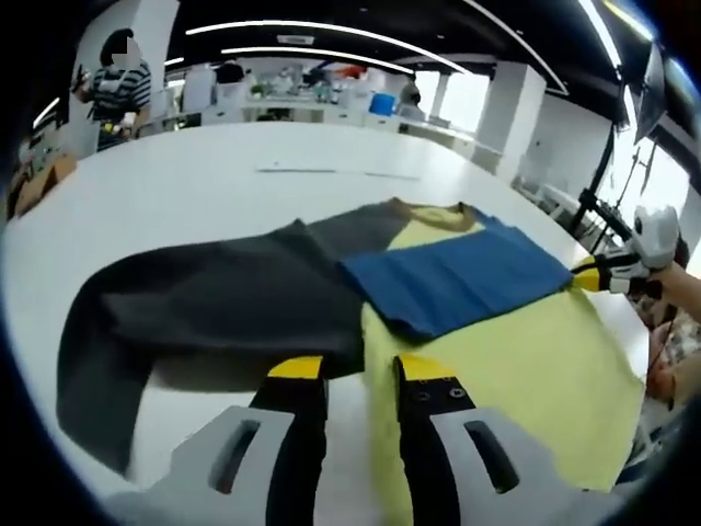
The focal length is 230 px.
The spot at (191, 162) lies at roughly 0.334 m from the camera.
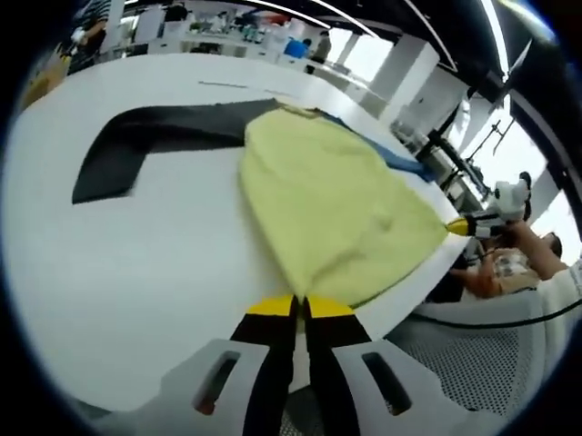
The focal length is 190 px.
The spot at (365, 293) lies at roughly 0.163 m from the camera.
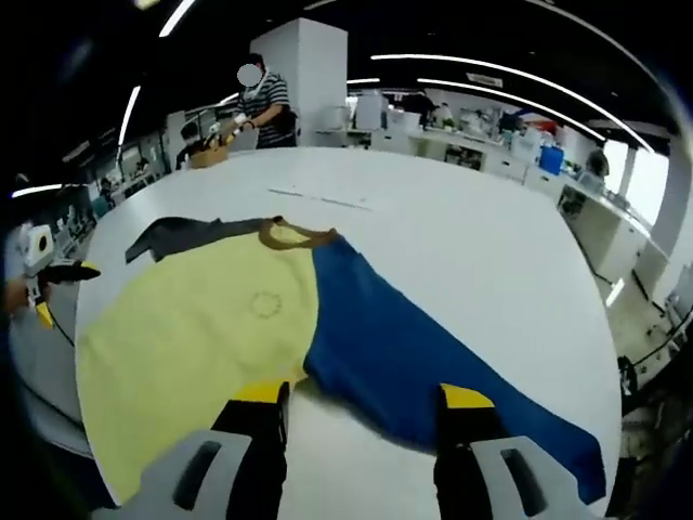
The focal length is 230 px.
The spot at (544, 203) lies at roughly 0.535 m from the camera.
